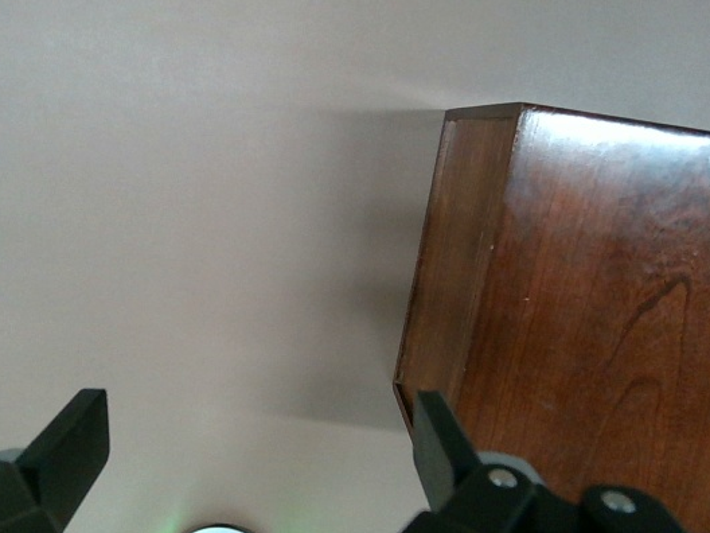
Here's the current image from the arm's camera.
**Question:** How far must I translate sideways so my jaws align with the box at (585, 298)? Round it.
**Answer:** Right 25 cm.

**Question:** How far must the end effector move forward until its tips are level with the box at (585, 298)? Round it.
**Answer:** 25 cm.

